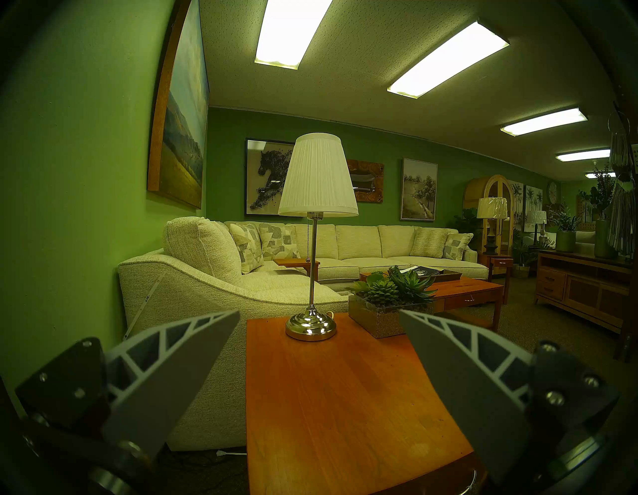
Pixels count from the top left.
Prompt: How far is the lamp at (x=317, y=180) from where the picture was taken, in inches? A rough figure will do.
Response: 23 in

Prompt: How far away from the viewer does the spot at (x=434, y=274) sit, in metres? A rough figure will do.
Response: 2.03 m

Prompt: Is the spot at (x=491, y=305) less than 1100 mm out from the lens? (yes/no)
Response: no

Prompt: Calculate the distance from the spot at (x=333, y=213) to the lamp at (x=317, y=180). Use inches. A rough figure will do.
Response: 4 in

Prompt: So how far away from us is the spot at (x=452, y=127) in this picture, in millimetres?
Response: 3293 mm

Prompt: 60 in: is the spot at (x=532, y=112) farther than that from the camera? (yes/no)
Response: yes

